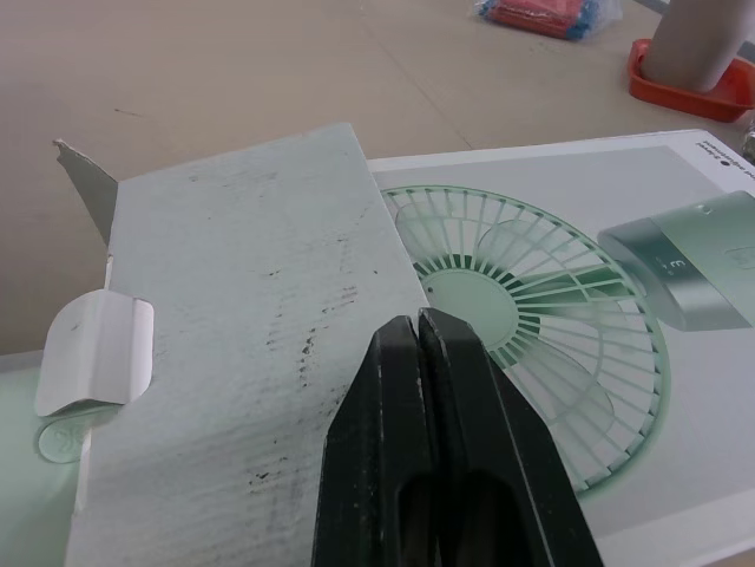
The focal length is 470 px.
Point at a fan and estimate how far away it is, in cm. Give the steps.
Pixel: (557, 313)
Endpoints: (449, 187), (648, 442)
Span in pixels = √((648 - 449)² + (442 - 187)²) = 323 px
Physical span ≈ 9.9 cm
Depth = focal length × physical span / span in pixels = 470 × 9.9 / 323 = 14.4 cm
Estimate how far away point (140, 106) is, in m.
0.336
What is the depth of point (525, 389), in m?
0.115
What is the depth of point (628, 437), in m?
0.109
